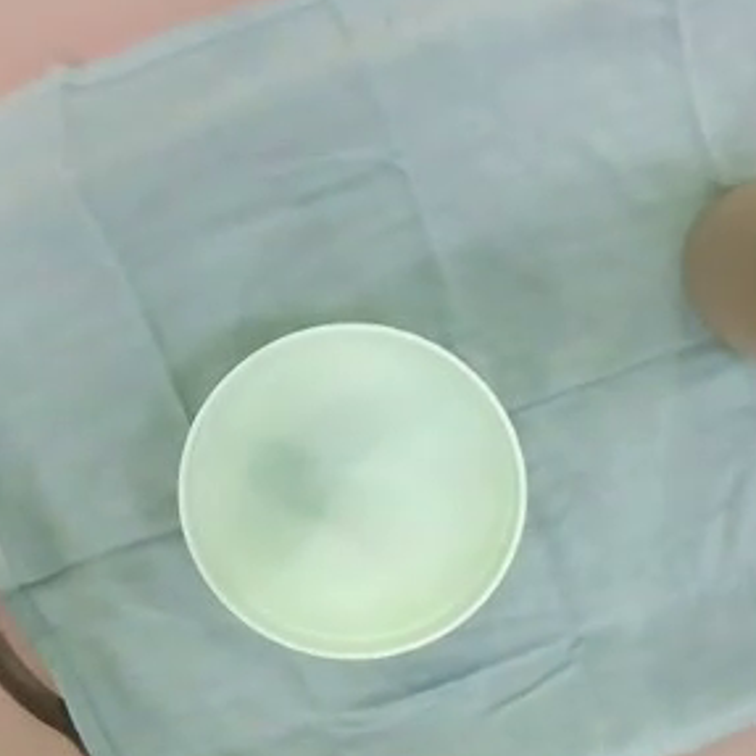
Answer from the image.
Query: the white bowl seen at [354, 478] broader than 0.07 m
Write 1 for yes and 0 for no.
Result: 1
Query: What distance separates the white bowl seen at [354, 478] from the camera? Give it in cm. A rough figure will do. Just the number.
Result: 36
